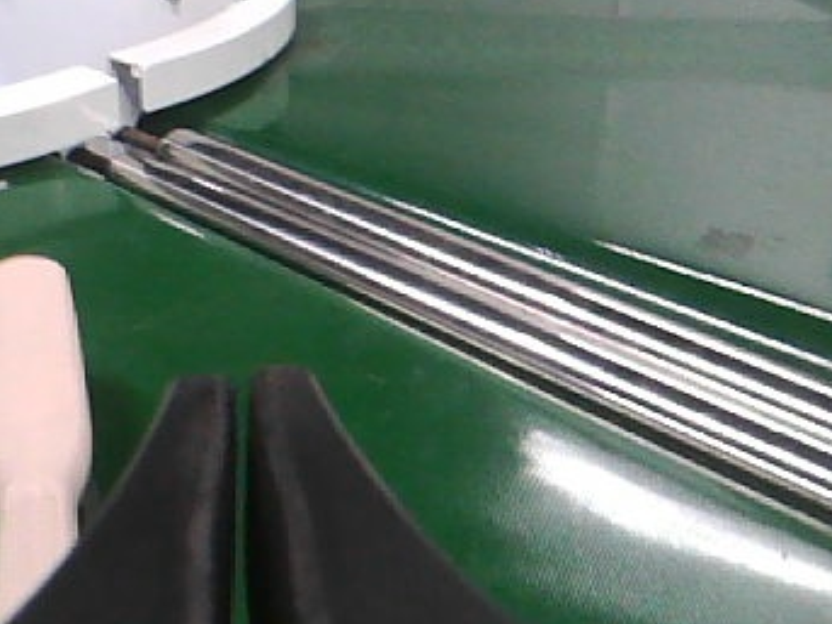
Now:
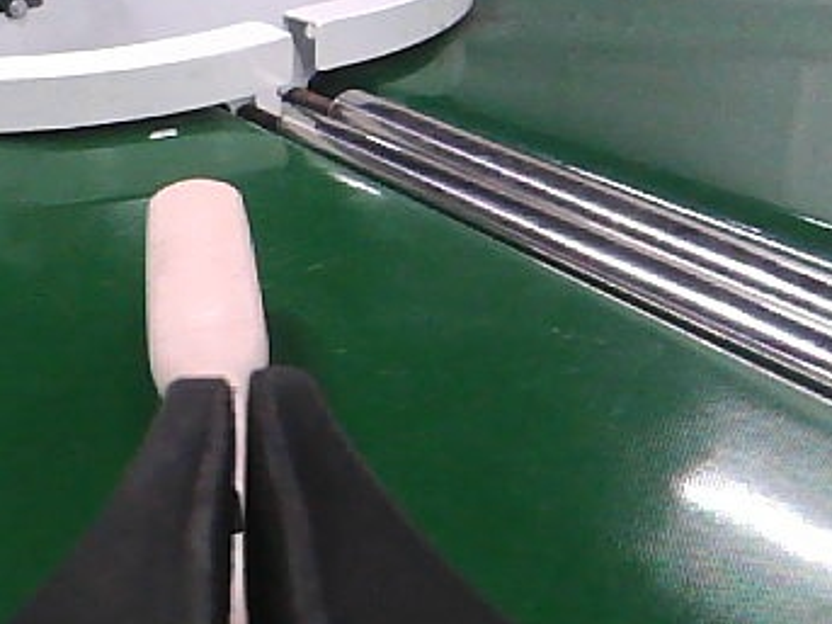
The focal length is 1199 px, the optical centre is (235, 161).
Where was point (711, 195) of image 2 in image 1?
[514, 222]
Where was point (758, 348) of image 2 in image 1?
[556, 377]
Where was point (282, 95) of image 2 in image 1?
[112, 135]
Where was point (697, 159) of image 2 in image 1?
[501, 185]
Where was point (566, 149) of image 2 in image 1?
[382, 180]
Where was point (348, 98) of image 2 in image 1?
[175, 138]
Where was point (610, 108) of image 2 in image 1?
[422, 135]
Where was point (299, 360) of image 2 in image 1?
[129, 427]
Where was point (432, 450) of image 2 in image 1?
hidden
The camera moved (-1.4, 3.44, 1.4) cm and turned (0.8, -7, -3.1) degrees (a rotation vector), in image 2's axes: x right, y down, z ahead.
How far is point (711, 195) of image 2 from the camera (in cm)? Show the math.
In image 1: (514, 222)
Lens distortion: small
Corrected for the turn = (514, 222) rotated by (-0.8, 7, 3.1) degrees = (670, 261)
Disparity in y = 261 - 195 = 66 px
Pixels from centre = 261 - 161 = 100 px
Depth = (focal length * move down - pixels from centre * move ahead) / disparity = (1199 * 3.44 - 100 * 1.4) / 66 = (4124.56 - 140) / 66 = 3984.56 / 66 = 60.4 cm
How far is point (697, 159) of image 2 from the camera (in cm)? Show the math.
In image 1: (501, 185)
Lens distortion: small
Corrected for the turn = (501, 185) rotated by (-0.8, 7, 3.1) degrees = (658, 222)
Disparity in y = 222 - 159 = 63 px
Pixels from centre = 222 - 161 = 61 px
Depth = (focal length * move down - pixels from centre * move ahead) / disparity = (1199 * 3.44 - 61 * 1.4) / 63 = (4124.56 - 85.4) / 63 = 4039.16 / 63 = 64.1 cm
